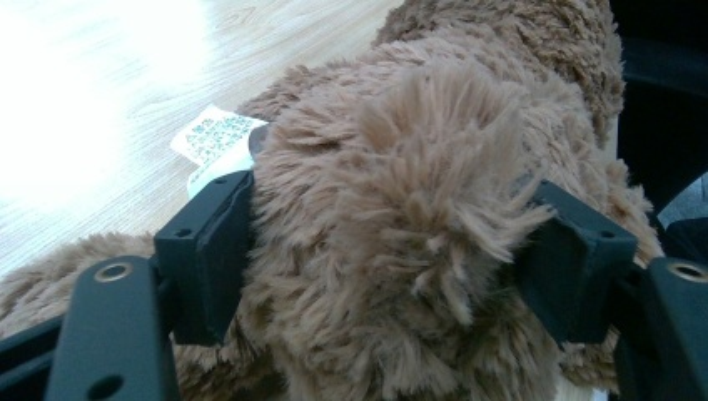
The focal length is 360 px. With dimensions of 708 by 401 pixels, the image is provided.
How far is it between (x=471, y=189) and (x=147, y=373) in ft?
0.225

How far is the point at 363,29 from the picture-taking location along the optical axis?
0.387m

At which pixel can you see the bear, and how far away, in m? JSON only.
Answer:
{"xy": [418, 192], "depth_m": 0.079}

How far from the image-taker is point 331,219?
0.286 ft

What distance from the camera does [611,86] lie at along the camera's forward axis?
0.610ft

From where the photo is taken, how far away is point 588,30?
0.181 metres

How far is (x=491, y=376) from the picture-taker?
0.290 ft

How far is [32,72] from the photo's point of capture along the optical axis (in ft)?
0.943

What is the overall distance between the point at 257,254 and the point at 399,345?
0.141 ft

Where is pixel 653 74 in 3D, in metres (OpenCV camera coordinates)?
(0.262, -0.110, 0.314)

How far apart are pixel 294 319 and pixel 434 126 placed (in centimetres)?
5.8

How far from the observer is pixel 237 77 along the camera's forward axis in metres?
0.308

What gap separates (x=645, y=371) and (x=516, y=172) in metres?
0.047

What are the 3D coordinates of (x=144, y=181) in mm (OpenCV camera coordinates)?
(-130, -12, 224)

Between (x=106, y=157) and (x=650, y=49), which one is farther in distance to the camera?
(x=650, y=49)

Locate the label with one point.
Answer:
[212, 139]

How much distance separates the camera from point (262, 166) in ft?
0.357

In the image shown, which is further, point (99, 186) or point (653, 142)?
point (653, 142)

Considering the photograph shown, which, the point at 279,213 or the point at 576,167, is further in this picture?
the point at 576,167
